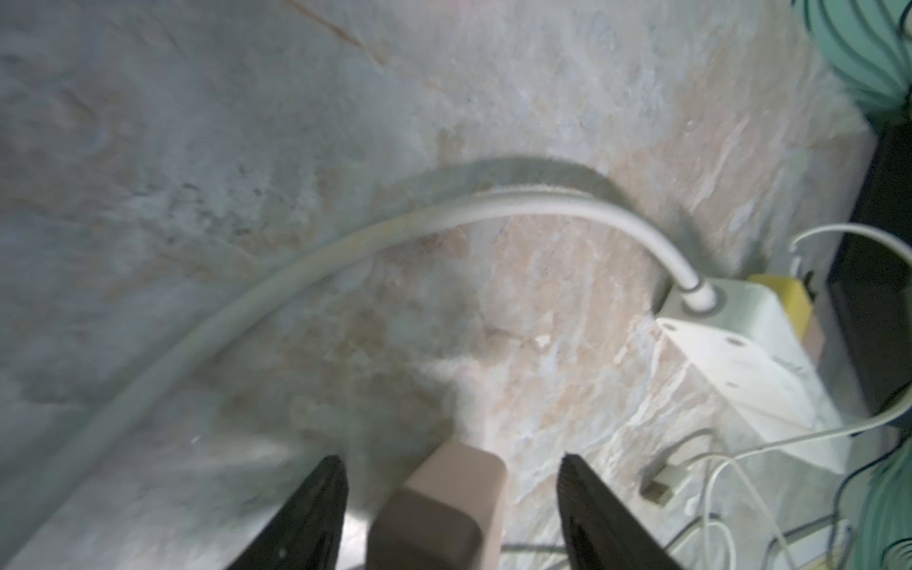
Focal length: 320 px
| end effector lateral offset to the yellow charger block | 20.0 centimeters to the right |
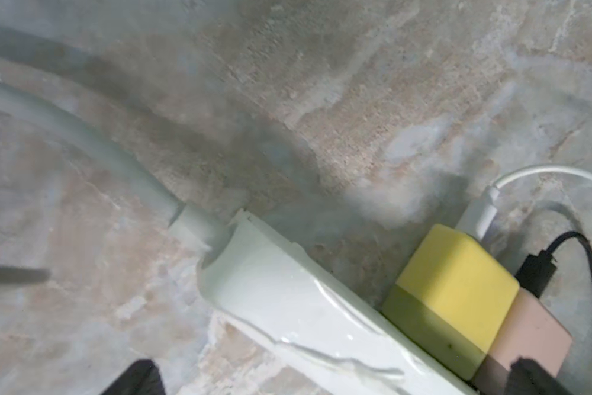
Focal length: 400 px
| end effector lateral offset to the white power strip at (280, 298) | 1.5 centimeters to the left |
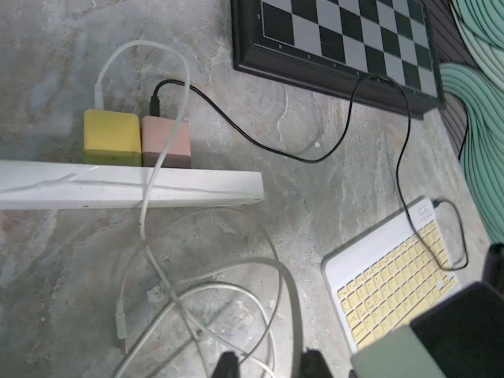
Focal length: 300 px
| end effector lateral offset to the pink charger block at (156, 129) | 9.7 centimeters to the left |
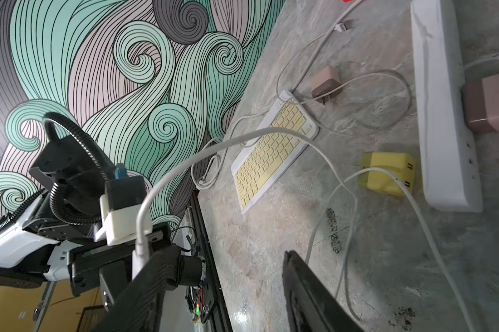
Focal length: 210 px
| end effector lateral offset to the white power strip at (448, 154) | 18.9 centimeters to the right |
